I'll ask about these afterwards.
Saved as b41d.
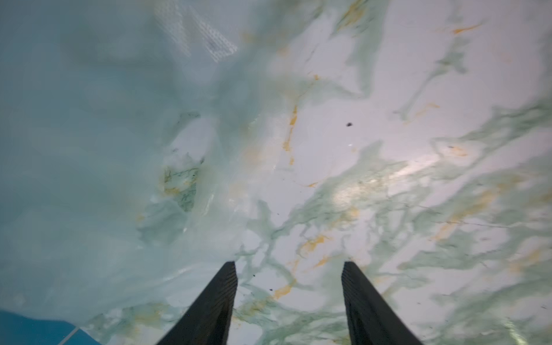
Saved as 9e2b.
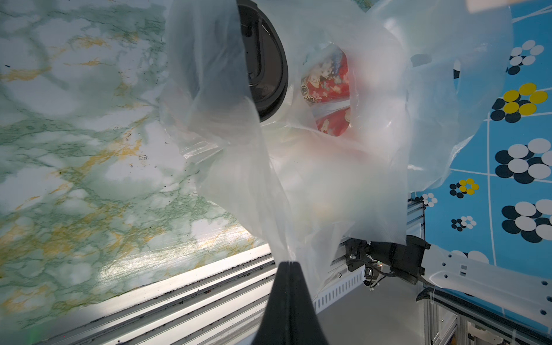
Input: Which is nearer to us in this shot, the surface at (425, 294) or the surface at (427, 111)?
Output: the surface at (427, 111)
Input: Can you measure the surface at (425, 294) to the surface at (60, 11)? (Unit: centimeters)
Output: about 103.8 centimeters
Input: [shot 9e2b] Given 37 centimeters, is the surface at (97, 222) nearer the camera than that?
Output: yes
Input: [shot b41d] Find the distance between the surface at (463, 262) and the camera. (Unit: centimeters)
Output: about 17.0 centimeters
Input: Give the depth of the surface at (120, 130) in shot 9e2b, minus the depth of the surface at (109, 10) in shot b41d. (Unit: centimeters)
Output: 14.1 centimeters
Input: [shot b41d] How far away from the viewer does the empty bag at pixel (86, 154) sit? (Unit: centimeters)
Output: about 15.1 centimeters
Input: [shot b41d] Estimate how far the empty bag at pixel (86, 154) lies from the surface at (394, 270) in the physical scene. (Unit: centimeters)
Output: about 26.8 centimeters
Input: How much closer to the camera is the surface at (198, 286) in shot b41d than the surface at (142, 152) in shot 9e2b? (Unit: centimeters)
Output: 5.6 centimeters
